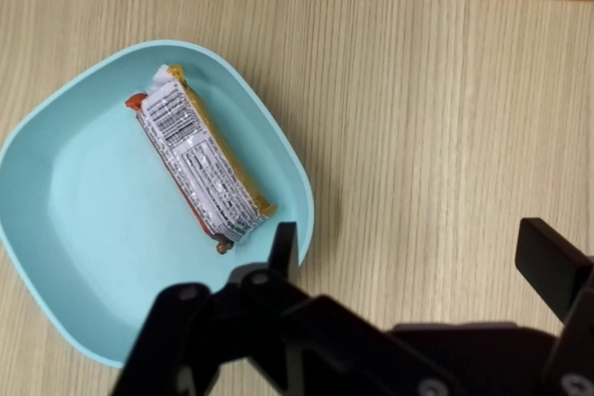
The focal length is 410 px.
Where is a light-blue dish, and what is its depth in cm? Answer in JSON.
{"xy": [108, 212], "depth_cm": 28.6}
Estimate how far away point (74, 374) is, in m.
0.283
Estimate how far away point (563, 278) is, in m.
0.126
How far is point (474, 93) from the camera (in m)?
0.282
